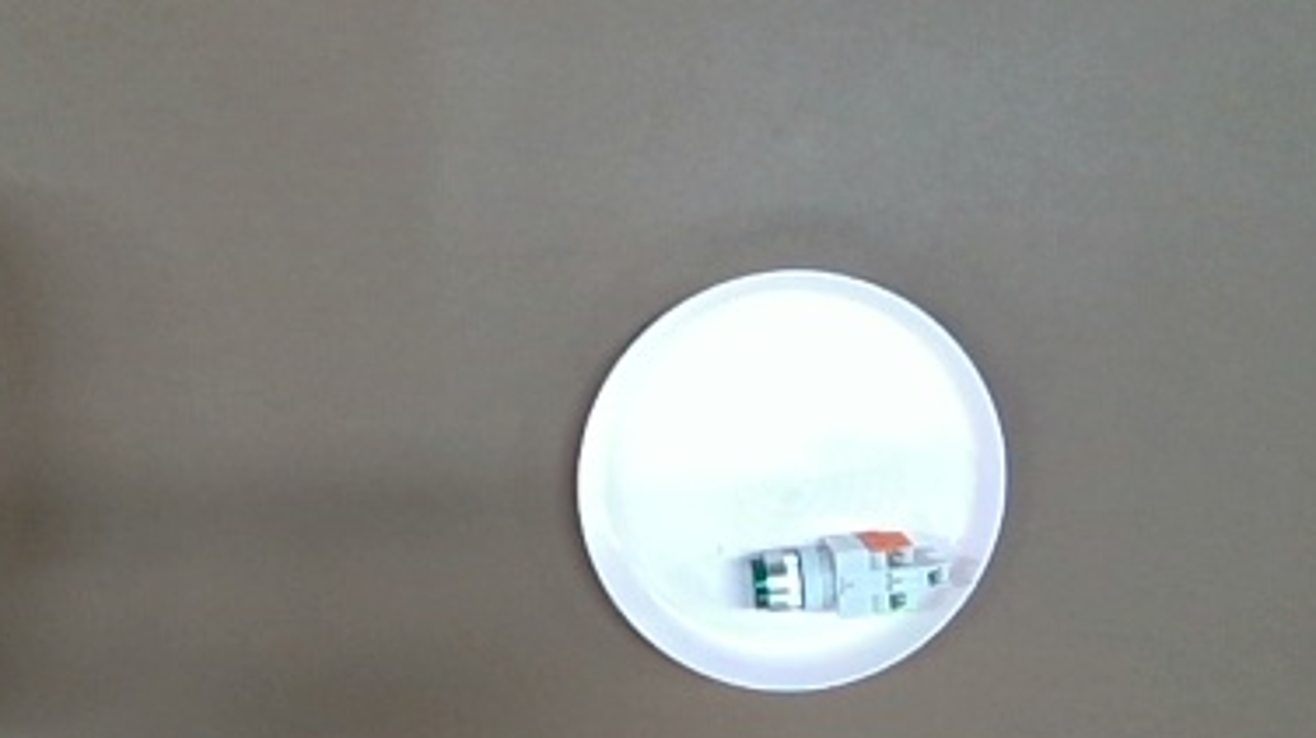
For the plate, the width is 185 millimeters.
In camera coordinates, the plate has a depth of 597 millimeters.
